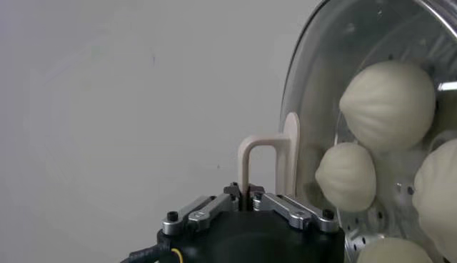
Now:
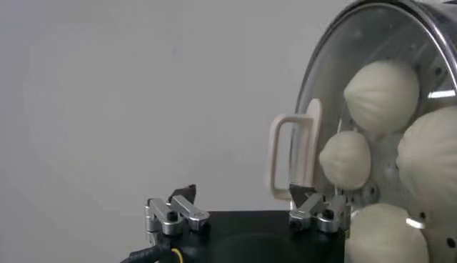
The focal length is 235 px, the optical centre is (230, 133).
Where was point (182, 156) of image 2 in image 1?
[169, 169]
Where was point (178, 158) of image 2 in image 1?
[165, 172]
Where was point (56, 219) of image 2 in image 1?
[40, 245]
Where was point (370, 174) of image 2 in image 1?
[375, 195]
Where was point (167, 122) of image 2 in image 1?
[150, 134]
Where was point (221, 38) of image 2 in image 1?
[202, 37]
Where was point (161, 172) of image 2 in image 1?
[148, 188]
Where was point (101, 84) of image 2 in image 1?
[74, 98]
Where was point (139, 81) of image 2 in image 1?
[116, 91]
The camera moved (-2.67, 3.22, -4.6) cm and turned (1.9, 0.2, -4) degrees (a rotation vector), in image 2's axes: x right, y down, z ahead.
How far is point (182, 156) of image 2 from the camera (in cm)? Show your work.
Match in image 1: (169, 169)
Lens distortion: small
With the camera's turn undone = (169, 169) rotated by (-1.9, -0.2, 4) degrees = (165, 173)
Parallax in x = 165 − 182 = -17 px
Pixels from centre = 165 − 230 = -65 px
Depth = (focal length × move right − pixels from centre × move ahead) / parallax = (235 × (-2.67) − (-65) × (-4.6)) / (-17) = (-627.45 − 299) / (-17) = -926.45 / (-17) = 54.5 cm
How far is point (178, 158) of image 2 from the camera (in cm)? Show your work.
Match in image 1: (165, 172)
Lens distortion: small
With the camera's turn undone = (165, 172) rotated by (-1.9, -0.2, 4) degrees = (161, 175)
Parallax in x = 161 − 178 = -17 px
Pixels from centre = 161 − 230 = -69 px
Depth = (focal length × move right − pixels from centre × move ahead) / parallax = (235 × (-2.67) − (-69) × (-4.6)) / (-17) = (-627.45 − 317.4) / (-17) = -944.85 / (-17) = 55.6 cm
